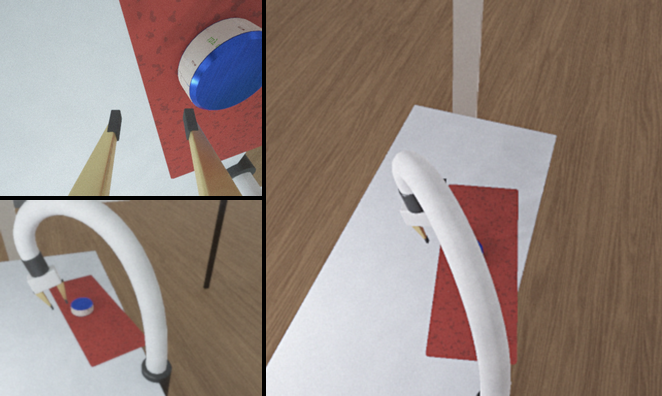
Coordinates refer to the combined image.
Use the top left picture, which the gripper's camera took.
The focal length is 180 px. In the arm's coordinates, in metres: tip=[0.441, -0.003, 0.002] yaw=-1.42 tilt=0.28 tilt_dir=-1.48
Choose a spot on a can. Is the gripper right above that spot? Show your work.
Can: pixel (227, 63)
Going straight down, the gripper lands at: (138, 79)
Offset right in the picture ~ 0.065 m
Offset up in the picture ~ 0.028 m
Picture right, in the arm's axes = (cos(yaw), sin(yaw)) = (cos(-1.42), sin(-1.42)) = (0.150, -0.989)
Picture up, in the arm's axes = (-sin(yaw), cos(yaw)) = (0.989, 0.150)
Move = offset right * picture right + offset up * picture up = 0.065 * (0.150, -0.989) + 0.028 * (0.989, 0.150) = (0.037, -0.060) m
Goal = tip + move = (0.441, -0.003) + (0.037, -0.060) = (0.478, -0.063) m
Length of the move = sqrt(0.037**2 + (-0.060)**2) = 0.070 m
Lined up (within 0.02 m)? 0.070 >= 0.02, so no
